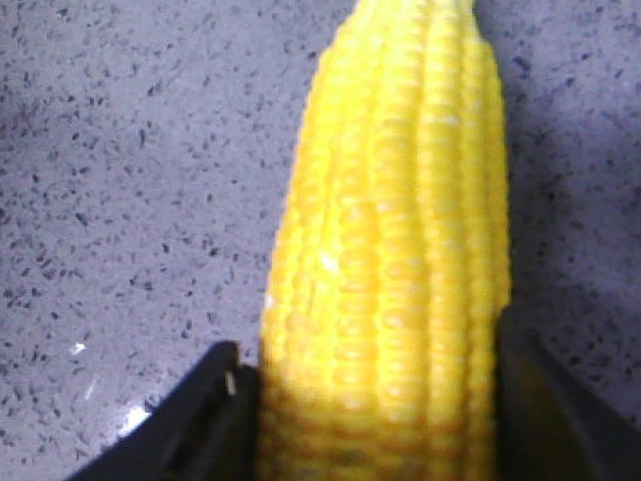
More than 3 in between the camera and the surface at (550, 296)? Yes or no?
yes
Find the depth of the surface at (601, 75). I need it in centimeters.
15 cm
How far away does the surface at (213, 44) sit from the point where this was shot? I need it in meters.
0.18 m
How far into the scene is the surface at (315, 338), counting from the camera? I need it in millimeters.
113 mm
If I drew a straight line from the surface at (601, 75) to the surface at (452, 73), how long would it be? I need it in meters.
0.05 m
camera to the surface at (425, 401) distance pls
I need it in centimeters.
11 cm
